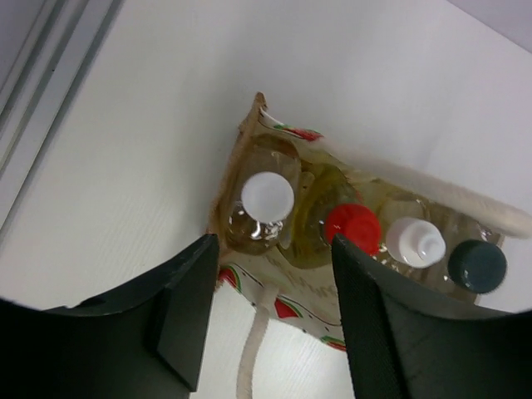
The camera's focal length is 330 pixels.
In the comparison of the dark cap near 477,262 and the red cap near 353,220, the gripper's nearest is the red cap.
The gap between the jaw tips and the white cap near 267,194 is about 0.04 meters.
